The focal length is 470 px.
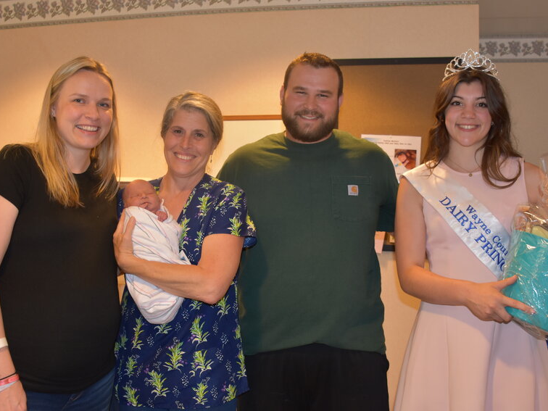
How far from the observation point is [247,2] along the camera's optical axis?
331 cm

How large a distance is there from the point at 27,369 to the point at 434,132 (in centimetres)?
154

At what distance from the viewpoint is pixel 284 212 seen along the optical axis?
1769 mm

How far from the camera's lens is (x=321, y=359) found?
169 centimetres

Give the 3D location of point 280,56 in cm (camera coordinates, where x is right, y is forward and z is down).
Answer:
(4, 327, -104)

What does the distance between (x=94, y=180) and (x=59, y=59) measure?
8.14ft

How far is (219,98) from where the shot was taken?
3327mm

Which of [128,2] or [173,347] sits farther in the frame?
[128,2]

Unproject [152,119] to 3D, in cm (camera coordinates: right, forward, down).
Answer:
(-90, 346, -63)

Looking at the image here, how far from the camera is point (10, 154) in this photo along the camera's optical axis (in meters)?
1.37

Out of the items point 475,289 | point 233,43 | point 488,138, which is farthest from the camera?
point 233,43

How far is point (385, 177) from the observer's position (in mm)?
1891

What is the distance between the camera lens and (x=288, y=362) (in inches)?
66.5

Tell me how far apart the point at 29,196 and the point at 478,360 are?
1448mm

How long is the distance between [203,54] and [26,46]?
4.74 feet

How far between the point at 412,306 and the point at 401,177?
1666 mm

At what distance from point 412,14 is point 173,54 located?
66.6 inches

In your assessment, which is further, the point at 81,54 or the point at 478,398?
the point at 81,54

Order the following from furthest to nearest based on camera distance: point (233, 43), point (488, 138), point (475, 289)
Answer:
point (233, 43)
point (488, 138)
point (475, 289)

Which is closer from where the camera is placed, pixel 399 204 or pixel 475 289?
pixel 475 289

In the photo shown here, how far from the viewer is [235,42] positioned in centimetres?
333

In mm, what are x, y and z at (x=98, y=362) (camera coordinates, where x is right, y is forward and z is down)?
(-545, 1454, 486)

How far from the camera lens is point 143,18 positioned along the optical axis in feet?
11.3
